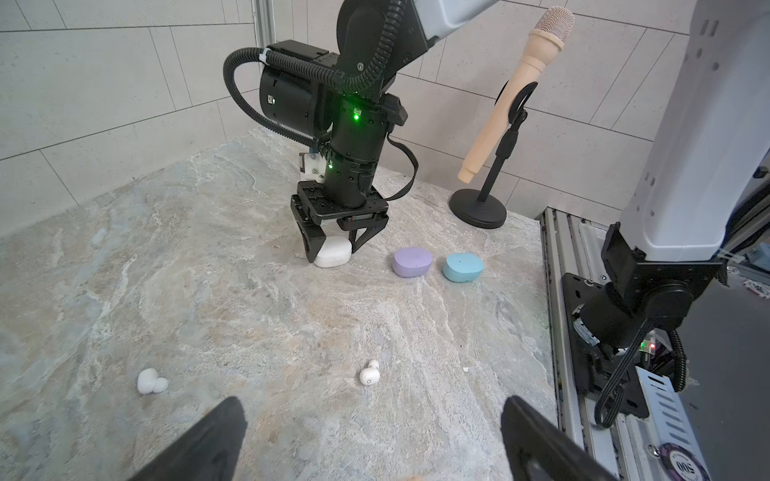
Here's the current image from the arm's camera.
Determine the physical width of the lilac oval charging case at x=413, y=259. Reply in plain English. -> Close to 5.8 cm.
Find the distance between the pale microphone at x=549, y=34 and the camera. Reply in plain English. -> Somewhere near 35.7 cm.
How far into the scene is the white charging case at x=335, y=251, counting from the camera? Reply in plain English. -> I'd say 38.0 cm.
